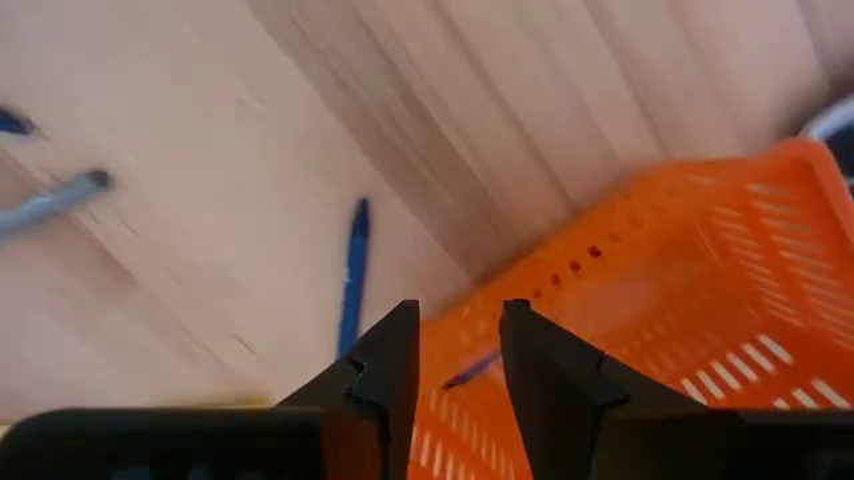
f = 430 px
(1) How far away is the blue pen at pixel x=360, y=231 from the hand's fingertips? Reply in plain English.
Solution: The blue pen at pixel x=360, y=231 sits 7.3 centimeters from the gripper's fingertips.
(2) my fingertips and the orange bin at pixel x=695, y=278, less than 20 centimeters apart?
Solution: yes
